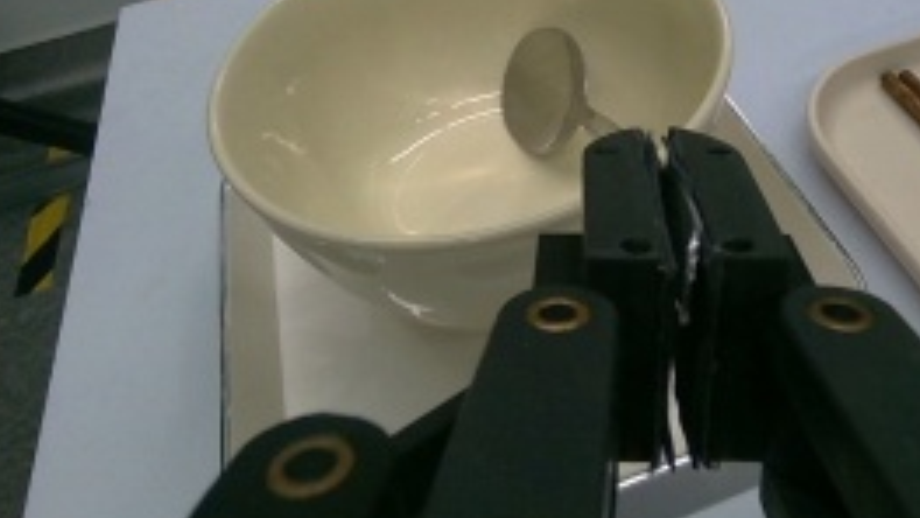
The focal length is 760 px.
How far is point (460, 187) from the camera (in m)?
0.23
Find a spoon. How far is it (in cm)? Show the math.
Pixel: (543, 89)
Endpoints: (522, 44), (567, 139)
Size in the image = sqrt((567 - 522)^2 + (139 - 44)^2) = 105 px
True size ≈ 3.3 cm
Distance = focal length * true size / size in the image = 760 * 3.3 / 105 = 23.9 cm
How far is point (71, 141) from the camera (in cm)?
115.3
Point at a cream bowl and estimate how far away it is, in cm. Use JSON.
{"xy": [369, 155], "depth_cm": 22.0}
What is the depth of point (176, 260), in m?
0.23
